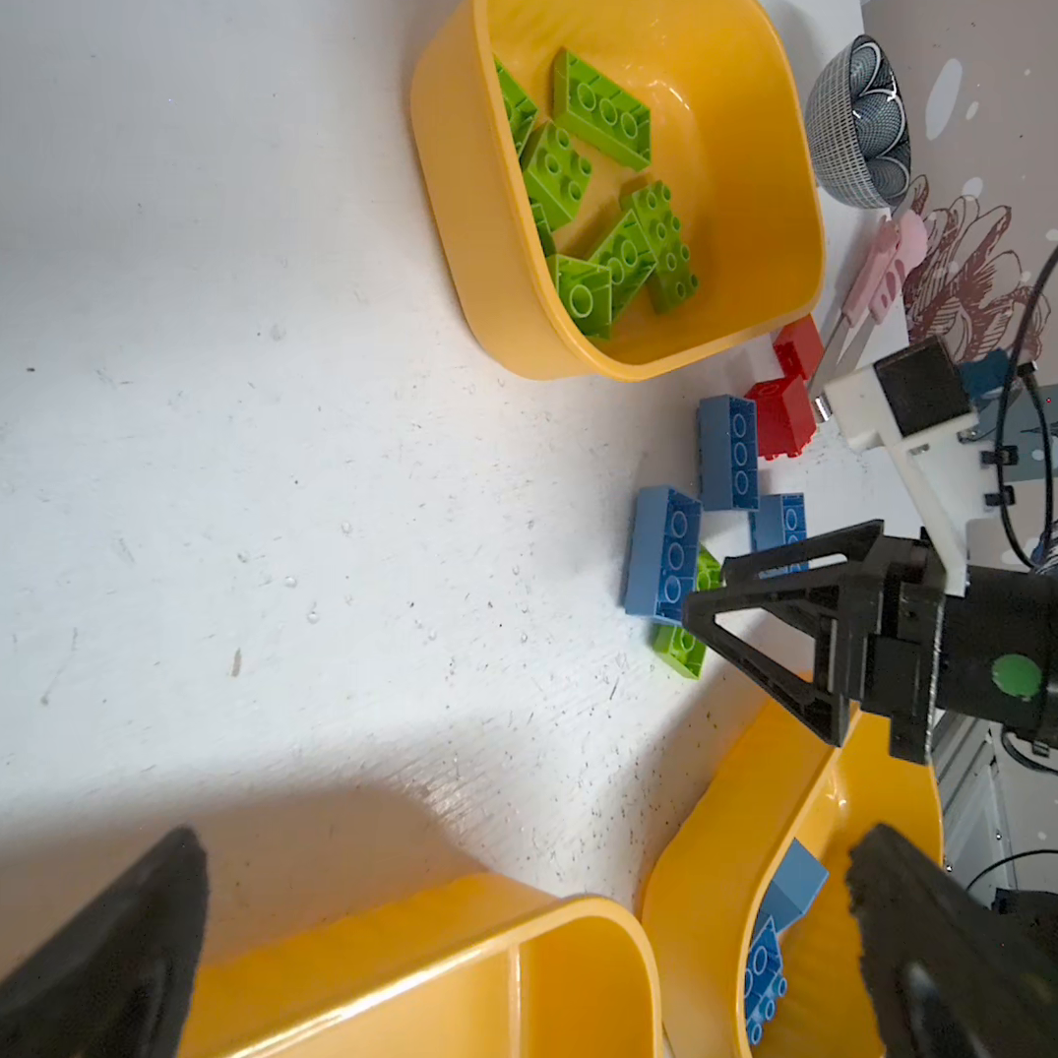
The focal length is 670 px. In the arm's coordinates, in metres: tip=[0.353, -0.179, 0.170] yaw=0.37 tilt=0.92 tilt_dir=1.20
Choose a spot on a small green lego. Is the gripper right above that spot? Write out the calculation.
Small green lego: pixel (633, 274)
Where the gripper would land: (191, 716)
Offset right in the image ~ 0.198 m
Offset up in the image ~ 0.192 m
Image right, in the arm's axes = (cos(yaw), sin(yaw)) = (cos(0.37), sin(0.37)) = (0.932, 0.362)
Image up, in the arm's axes = (-sin(yaw), cos(yaw)) = (-0.362, 0.932)
Move = offset right * image right + offset up * image up = 0.198 * (0.932, 0.362) + 0.192 * (-0.362, 0.932) = (0.115, 0.251) m
Target = tip + move = (0.353, -0.179) + (0.115, 0.251) = (0.468, 0.072) m
Length of the move = sqrt(0.115**2 + 0.251**2) = 0.276 m
Lined up (within 0.02 m)? 0.276 >= 0.02, so no
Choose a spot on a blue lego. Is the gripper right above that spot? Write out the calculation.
Blue lego: pixel (724, 416)
Where the gripper would land: (191, 716)
Offset right in the image ~ 0.270 m
Offset up in the image ~ 0.130 m
Image right, in the arm's axes = (cos(yaw), sin(yaw)) = (cos(0.37), sin(0.37)) = (0.932, 0.362)
Image up, in the arm's axes = (-sin(yaw), cos(yaw)) = (-0.362, 0.932)
Move = offset right * image right + offset up * image up = 0.270 * (0.932, 0.362) + 0.130 * (-0.362, 0.932) = (0.205, 0.219) m
Target = tip + move = (0.353, -0.179) + (0.205, 0.219) = (0.558, 0.040) m
Length of the move = sqrt(0.205**2 + 0.219**2) = 0.300 m
Lined up (within 0.02 m)? 0.300 >= 0.02, so no
